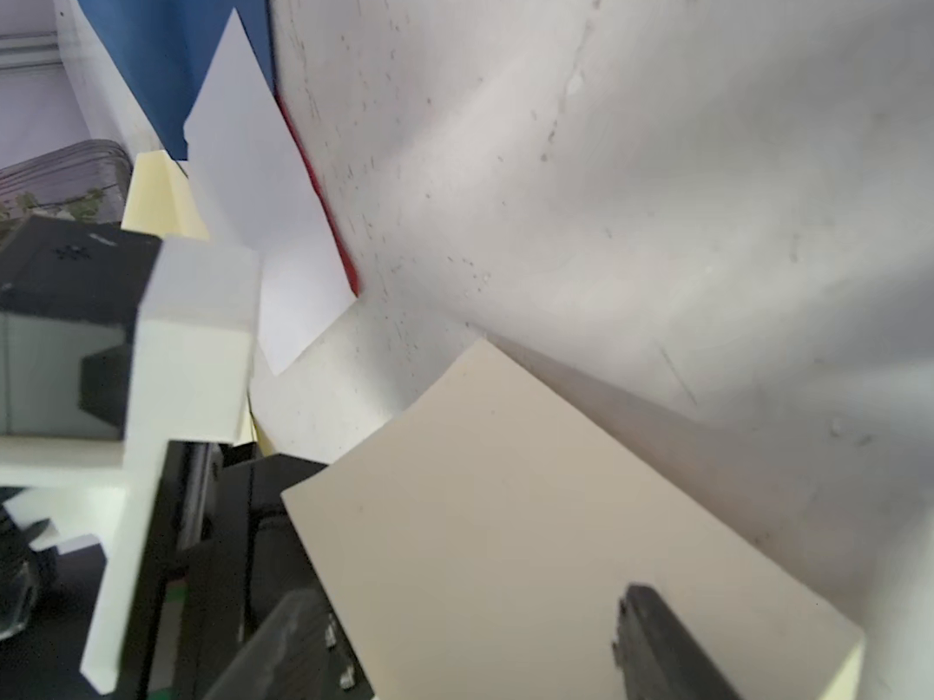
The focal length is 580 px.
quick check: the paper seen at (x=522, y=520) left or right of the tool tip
right

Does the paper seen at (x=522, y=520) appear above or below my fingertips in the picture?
above

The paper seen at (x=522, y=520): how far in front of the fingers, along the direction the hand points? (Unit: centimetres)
3.0 cm

